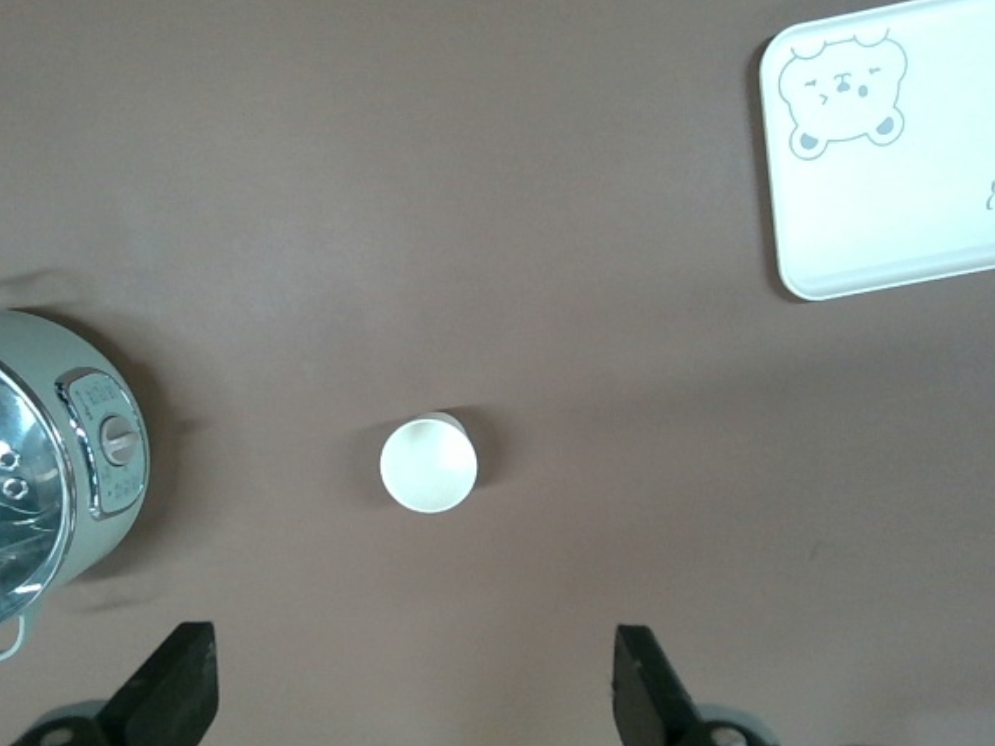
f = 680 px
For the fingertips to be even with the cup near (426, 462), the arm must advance 38.0 cm.
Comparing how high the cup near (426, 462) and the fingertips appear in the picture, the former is higher.
